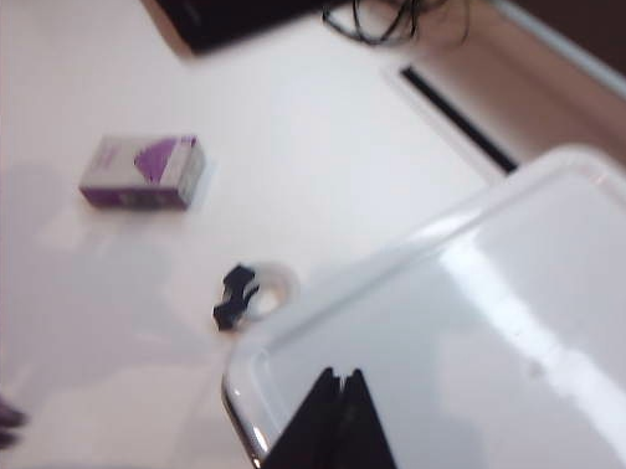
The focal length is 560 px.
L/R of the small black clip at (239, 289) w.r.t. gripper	left
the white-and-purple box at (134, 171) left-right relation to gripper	left
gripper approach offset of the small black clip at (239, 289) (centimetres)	20.4
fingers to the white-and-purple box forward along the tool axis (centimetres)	28.9
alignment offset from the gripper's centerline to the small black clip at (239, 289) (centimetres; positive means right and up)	(-9.6, -17.0)
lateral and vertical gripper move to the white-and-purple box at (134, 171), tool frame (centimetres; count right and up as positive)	(-18.9, -13.5)
